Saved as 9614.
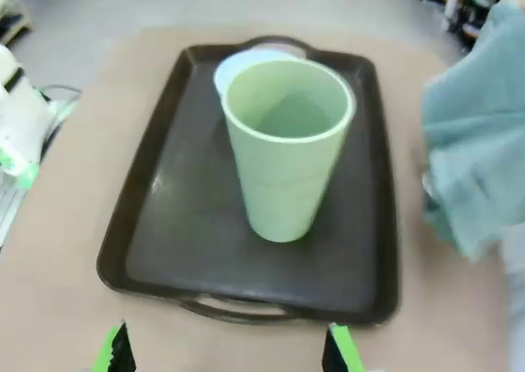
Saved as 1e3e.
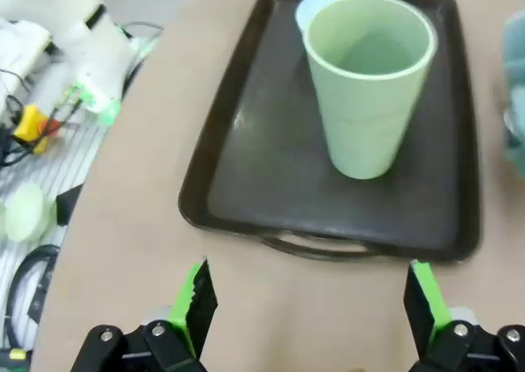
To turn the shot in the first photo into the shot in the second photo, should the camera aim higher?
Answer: no
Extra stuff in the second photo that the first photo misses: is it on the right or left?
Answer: left
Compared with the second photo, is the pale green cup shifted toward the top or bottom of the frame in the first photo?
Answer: bottom
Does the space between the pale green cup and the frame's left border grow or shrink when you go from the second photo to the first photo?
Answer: shrink
